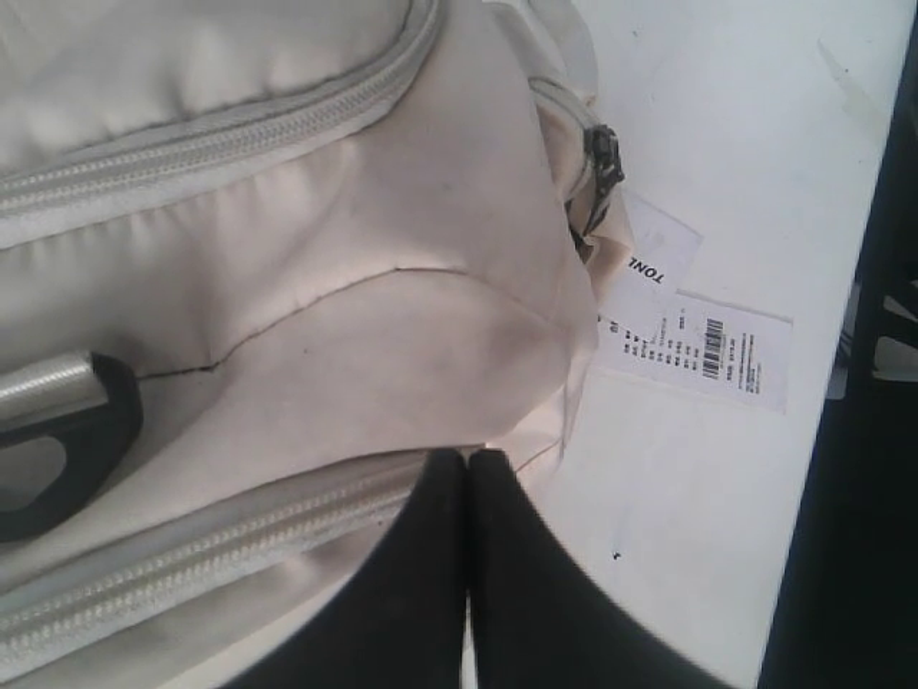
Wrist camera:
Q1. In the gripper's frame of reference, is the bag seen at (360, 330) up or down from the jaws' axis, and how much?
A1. up by 0.022 m

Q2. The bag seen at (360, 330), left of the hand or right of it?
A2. left

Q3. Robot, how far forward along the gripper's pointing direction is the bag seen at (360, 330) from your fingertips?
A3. 0.022 m

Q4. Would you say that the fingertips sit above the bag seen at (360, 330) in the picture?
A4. no

